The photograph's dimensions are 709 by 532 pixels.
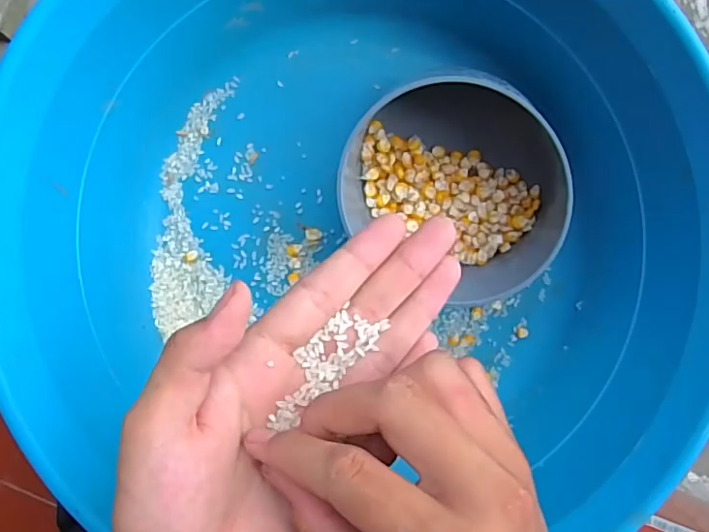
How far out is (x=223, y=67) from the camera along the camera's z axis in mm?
359

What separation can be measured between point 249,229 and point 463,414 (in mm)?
217

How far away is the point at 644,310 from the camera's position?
310 mm

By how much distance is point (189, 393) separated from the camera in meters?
0.205

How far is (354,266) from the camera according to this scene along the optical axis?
246 millimetres

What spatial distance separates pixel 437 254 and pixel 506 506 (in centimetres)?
11.2

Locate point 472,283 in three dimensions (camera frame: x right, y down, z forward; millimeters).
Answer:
(73, 9, 366)

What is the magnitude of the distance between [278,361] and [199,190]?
177 mm

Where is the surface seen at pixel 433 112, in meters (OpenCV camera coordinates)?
(0.048, -0.089, 0.340)

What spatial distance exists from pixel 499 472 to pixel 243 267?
0.236 m

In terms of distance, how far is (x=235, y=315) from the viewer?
204 mm

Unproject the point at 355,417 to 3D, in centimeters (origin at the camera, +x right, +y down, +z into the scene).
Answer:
(0.1, 5.3, 20.4)

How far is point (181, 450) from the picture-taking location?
7.85 inches

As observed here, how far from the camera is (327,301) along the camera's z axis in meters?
0.242

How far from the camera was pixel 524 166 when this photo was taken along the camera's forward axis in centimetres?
34.3

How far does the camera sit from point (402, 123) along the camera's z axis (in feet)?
1.134
